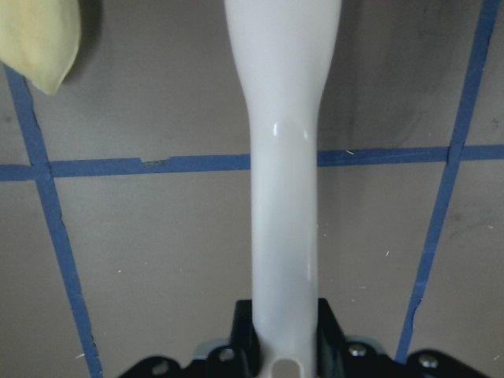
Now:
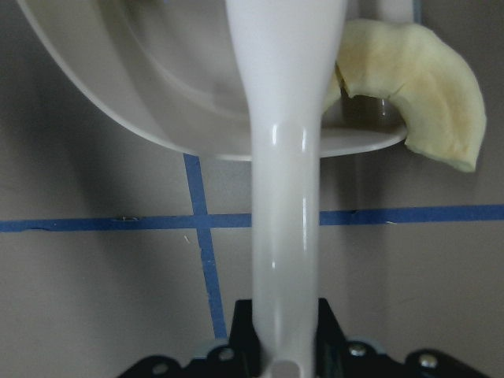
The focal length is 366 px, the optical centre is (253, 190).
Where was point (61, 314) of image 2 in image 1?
out of view
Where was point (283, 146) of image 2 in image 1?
moved
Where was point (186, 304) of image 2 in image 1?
out of view
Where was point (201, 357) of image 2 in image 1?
on the gripper
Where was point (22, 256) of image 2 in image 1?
out of view
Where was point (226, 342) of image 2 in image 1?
on the gripper
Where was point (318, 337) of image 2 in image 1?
on the gripper
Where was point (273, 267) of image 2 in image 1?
moved
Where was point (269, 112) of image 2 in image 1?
moved
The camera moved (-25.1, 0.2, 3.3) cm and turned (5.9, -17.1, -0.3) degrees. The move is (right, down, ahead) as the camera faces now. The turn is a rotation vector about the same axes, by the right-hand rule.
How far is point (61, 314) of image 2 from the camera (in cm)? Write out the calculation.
Match in image 1: out of view, so can't triangulate
Depth by eye ≈ 29.7 cm
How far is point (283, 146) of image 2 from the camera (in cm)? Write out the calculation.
Match in image 1: it moved, so can't triangulate
Depth by eye ≈ 12.5 cm
